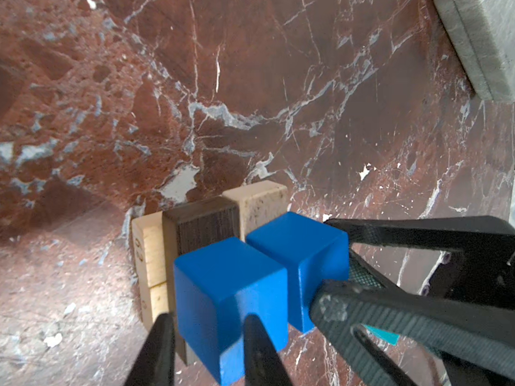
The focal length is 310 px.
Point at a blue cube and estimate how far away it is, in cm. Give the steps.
Location: (229, 279)
Opposite edges: (182, 336), (281, 266)
Size in the image = √((281 - 182)² + (336 - 266)²) = 121 px
Physical size ≈ 4.3 cm
Distance = focal length × physical size / size in the image = 310 × 4.3 / 121 = 11.0 cm
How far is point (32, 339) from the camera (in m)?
0.120
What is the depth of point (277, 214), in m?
0.145
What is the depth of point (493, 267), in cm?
13.5
